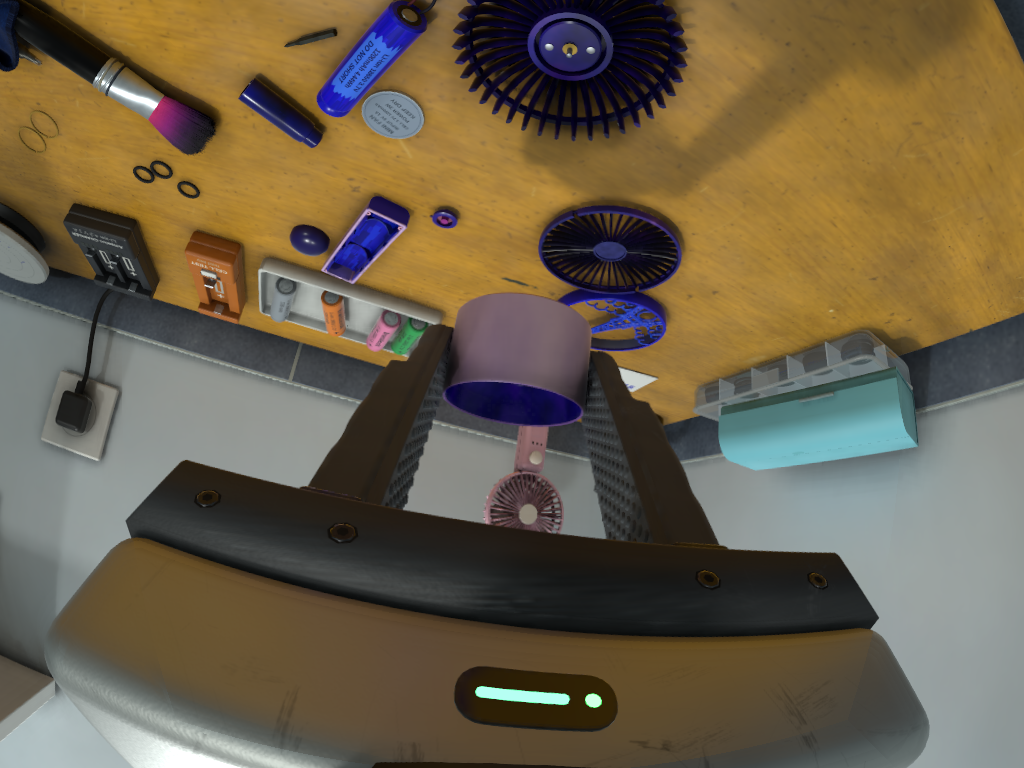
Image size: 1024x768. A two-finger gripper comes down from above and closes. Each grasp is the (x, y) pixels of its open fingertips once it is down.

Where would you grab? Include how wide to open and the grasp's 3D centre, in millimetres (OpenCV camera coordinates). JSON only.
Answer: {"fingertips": [[330, 225], [394, 253]], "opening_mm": 50, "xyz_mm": [-101, -98, 317]}

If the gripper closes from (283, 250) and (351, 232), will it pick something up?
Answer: No

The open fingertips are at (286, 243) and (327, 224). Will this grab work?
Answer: Yes

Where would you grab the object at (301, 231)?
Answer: [[283, 250], [333, 218]]

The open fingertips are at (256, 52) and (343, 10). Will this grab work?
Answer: No

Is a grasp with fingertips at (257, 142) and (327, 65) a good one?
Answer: No

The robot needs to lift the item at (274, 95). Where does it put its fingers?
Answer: [[233, 62], [340, 150]]

